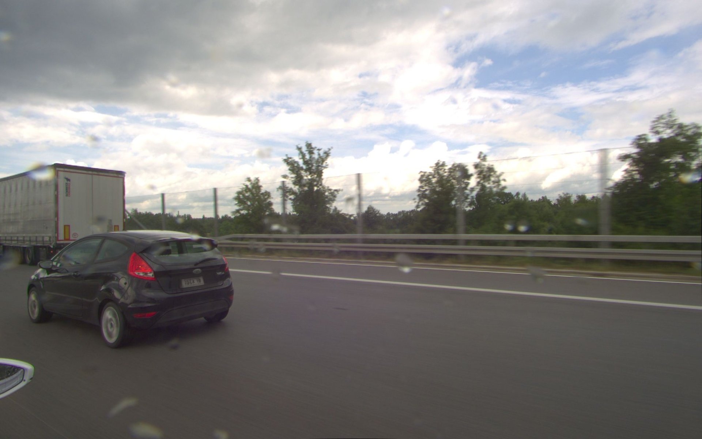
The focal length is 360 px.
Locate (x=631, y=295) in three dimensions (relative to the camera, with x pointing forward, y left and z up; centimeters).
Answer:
(784, -612, -145)

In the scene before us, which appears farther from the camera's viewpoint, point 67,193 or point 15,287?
point 67,193

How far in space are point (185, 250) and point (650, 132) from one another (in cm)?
3563

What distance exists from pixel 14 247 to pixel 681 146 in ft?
135

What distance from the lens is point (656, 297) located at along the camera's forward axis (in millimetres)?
7611

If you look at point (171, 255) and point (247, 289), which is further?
point (171, 255)

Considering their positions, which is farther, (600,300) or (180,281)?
(600,300)

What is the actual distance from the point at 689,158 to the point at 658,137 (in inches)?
143

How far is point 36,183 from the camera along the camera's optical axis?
15454mm

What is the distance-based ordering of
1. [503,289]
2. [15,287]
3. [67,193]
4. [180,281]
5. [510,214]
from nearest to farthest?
[180,281] < [503,289] < [15,287] < [67,193] < [510,214]

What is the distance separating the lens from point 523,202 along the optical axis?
48809 mm

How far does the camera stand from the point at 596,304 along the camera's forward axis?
7.00 metres

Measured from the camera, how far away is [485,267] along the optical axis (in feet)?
42.0

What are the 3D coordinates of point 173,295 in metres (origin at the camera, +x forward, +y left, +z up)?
(3.81, 1.89, -0.71)

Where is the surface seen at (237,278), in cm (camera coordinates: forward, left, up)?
(410, 130, -58)

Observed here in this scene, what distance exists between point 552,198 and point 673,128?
2288cm

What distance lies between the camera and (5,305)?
23.4 ft

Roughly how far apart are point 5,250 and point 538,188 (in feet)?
79.7

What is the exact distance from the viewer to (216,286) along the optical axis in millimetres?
3920

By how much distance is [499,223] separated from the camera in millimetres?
49405

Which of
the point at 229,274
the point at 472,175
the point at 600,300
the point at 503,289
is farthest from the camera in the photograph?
the point at 472,175

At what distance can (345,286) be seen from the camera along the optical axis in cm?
927

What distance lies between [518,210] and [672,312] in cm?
4763
